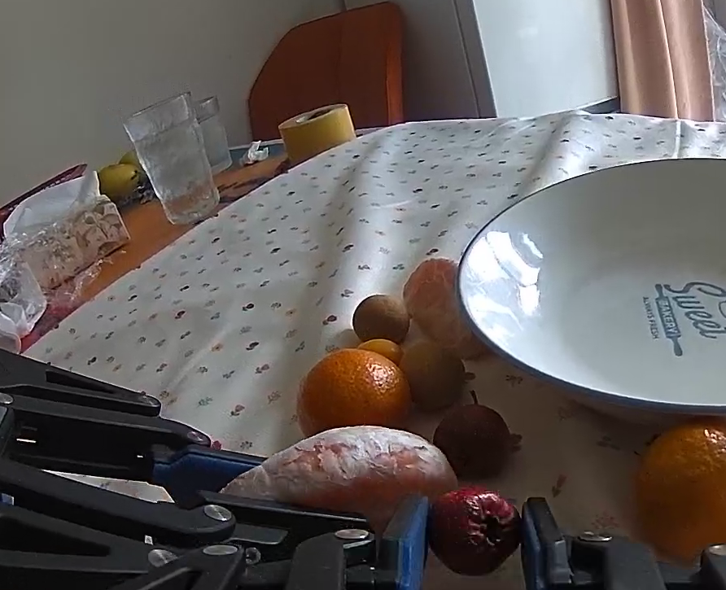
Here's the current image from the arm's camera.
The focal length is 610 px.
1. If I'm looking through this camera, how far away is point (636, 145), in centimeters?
44.7 centimetres.
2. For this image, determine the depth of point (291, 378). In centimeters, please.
29.2 centimetres.
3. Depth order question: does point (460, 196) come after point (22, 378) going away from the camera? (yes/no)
Yes.
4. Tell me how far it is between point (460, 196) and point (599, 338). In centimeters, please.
21.8 centimetres.
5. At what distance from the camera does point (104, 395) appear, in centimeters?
18.5 centimetres.
